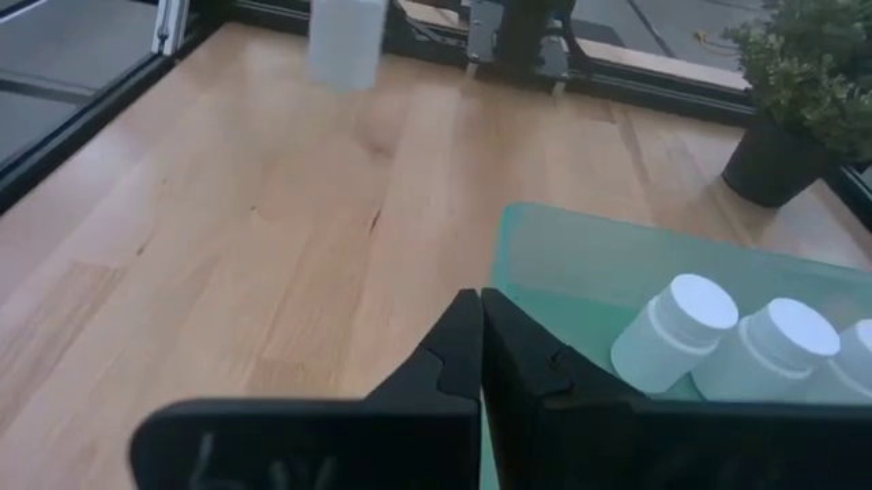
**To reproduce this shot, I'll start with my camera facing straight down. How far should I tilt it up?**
45°

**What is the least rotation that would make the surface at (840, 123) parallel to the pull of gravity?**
28°

